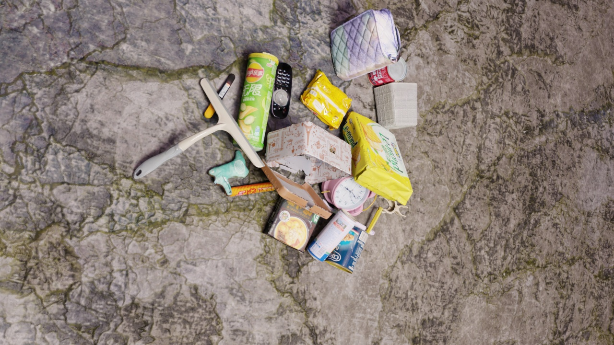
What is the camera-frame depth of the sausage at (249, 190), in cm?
103.5
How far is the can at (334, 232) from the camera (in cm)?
108.0
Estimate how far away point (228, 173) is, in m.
0.98
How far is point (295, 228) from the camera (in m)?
1.04
